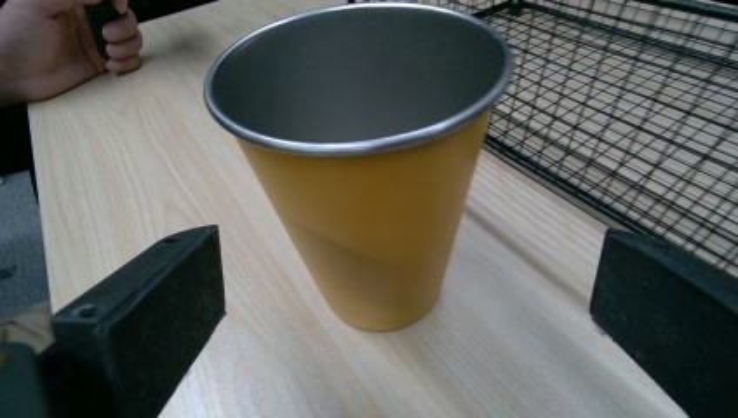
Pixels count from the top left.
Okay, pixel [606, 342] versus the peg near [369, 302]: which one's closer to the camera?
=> Not in the image
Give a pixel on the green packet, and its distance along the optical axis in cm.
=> Green packet not visible
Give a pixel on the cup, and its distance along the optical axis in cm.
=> [371, 166], 8.5 centimeters
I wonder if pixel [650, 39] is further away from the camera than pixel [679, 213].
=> Yes
